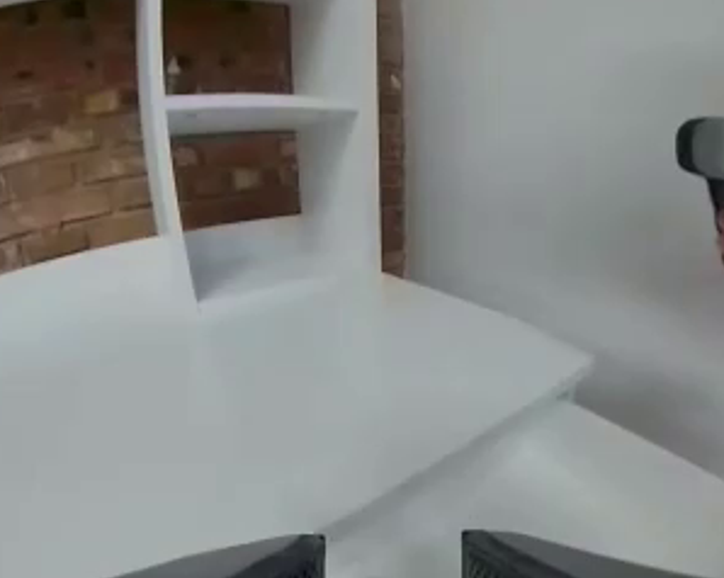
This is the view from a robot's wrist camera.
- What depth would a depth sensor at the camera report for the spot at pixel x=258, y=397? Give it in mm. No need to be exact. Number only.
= 292
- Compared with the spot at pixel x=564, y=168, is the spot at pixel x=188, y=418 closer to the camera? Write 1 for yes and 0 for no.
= 1
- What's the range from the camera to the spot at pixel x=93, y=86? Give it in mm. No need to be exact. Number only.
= 567
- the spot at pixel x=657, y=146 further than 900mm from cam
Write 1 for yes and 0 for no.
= 0
